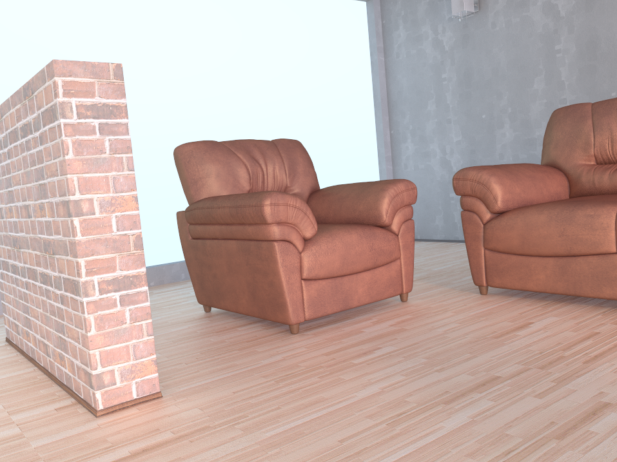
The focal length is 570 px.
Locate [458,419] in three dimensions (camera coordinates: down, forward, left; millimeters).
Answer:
(491, 1475, -390)

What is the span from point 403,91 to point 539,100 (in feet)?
4.59

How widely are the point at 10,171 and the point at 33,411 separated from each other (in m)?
0.98

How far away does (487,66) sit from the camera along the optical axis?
184 inches

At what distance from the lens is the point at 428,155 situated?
5.26m

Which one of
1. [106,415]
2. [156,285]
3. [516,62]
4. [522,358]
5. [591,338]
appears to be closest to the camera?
[106,415]

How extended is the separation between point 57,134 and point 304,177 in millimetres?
1725

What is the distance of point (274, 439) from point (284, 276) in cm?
99

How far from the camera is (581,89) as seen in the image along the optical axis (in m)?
4.08

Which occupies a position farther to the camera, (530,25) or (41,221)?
(530,25)

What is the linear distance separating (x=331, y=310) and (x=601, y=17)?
297cm

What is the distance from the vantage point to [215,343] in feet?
8.00

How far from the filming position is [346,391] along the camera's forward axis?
1746 millimetres

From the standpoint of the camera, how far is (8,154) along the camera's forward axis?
7.44ft

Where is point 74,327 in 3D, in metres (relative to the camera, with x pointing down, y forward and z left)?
(0.31, 1.82, 0.74)

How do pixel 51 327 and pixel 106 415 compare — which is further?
pixel 51 327

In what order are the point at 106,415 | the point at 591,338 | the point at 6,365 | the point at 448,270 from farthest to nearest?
the point at 448,270, the point at 6,365, the point at 591,338, the point at 106,415

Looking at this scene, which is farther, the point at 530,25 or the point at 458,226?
the point at 458,226

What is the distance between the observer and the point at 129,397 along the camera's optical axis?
1784 mm

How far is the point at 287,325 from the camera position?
265 centimetres

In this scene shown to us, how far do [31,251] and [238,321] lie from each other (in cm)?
102

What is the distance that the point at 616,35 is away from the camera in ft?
12.6

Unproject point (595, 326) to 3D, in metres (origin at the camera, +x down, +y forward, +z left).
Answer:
(0.37, 2.18, -1.11)
